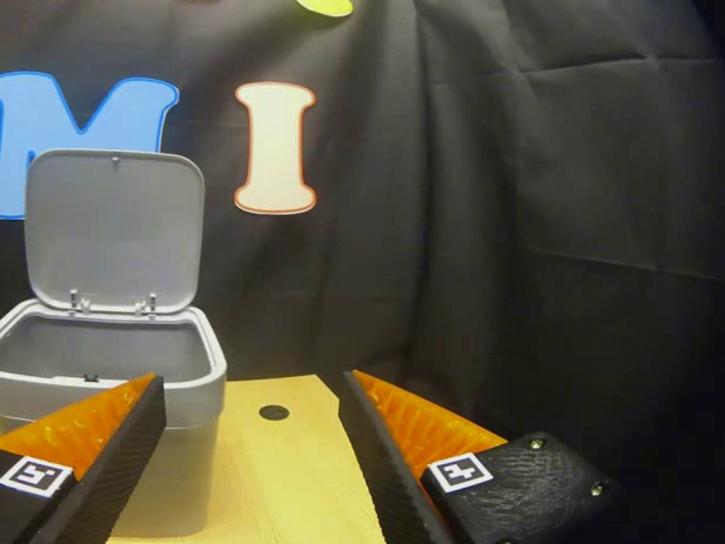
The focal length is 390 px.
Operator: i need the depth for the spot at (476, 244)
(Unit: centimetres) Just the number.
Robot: 77.4
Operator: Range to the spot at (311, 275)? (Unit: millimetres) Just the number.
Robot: 768
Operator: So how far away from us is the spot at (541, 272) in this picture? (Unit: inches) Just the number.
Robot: 26.7
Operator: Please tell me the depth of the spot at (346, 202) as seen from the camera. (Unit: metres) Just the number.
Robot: 0.772
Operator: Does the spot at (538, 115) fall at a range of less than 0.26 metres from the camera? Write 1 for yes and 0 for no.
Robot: 0
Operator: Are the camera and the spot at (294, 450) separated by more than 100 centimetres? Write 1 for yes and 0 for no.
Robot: 0
